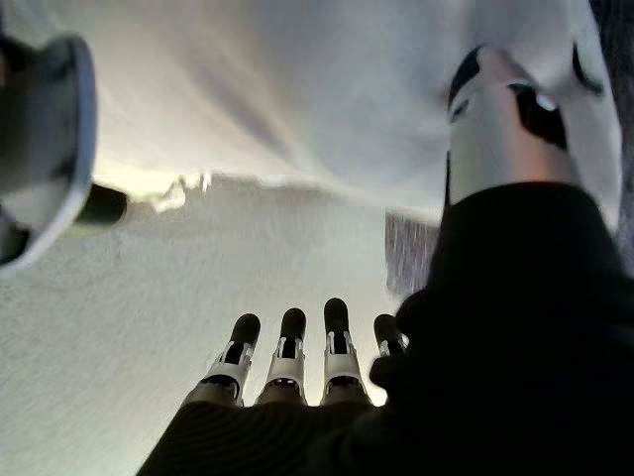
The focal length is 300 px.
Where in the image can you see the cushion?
(297,90)

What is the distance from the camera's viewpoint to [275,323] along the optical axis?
1.543ft

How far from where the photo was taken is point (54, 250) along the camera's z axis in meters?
0.302

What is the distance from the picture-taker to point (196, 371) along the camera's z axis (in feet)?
1.361
